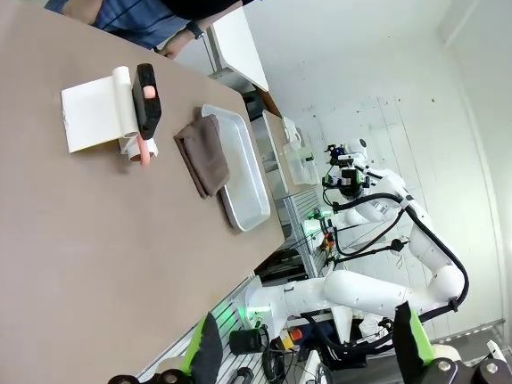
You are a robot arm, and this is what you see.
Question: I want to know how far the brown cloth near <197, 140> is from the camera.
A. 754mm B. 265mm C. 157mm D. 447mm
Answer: A

